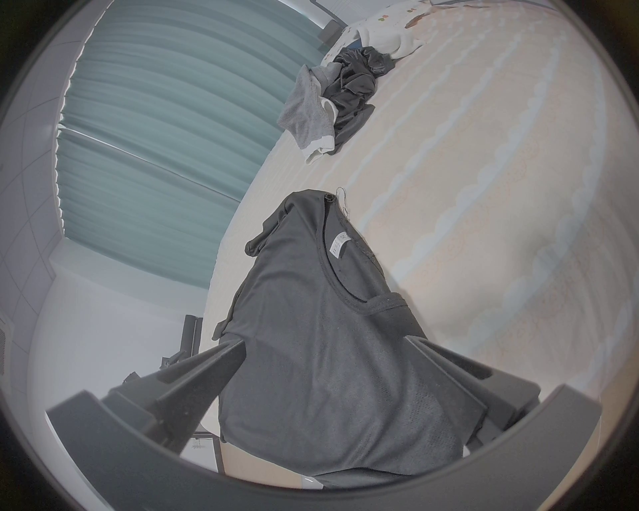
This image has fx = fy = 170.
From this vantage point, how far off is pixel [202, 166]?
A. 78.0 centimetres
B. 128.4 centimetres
B. 128.4 centimetres
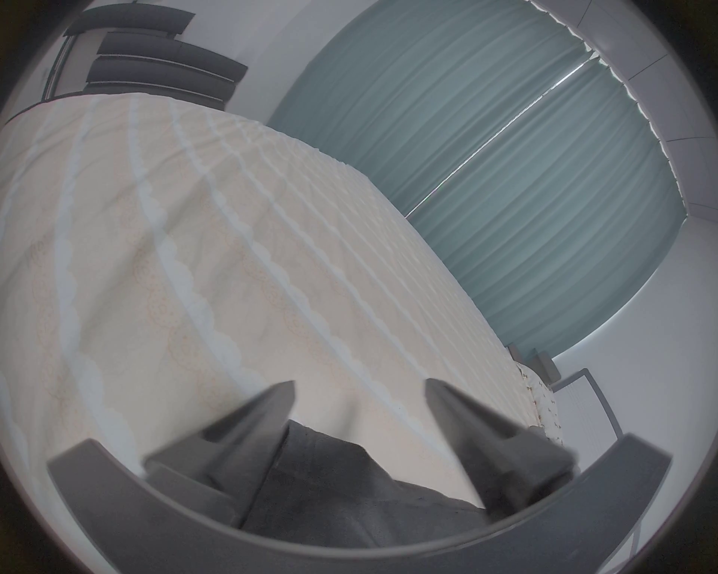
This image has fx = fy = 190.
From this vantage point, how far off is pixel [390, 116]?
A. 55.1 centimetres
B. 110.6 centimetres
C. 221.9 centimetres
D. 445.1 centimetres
B. 110.6 centimetres
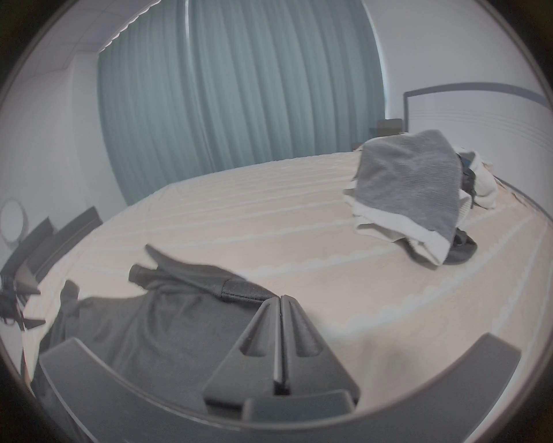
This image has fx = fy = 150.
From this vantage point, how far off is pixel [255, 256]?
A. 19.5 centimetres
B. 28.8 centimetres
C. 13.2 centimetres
A. 19.5 centimetres
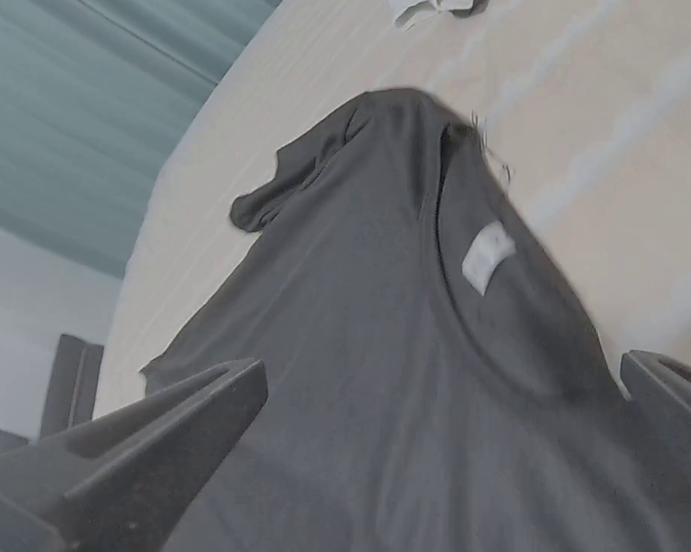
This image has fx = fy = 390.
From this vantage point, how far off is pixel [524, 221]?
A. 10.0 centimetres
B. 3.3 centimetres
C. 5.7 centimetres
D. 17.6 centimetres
D. 17.6 centimetres
